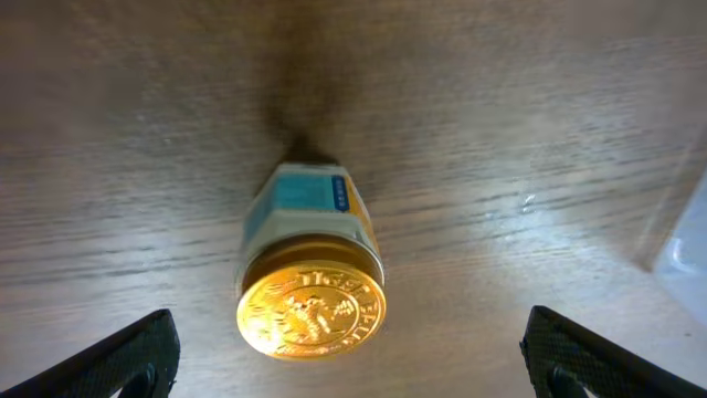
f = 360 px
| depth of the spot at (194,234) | 5.4 in |
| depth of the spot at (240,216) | 5.4 in |
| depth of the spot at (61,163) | 4.7 in |
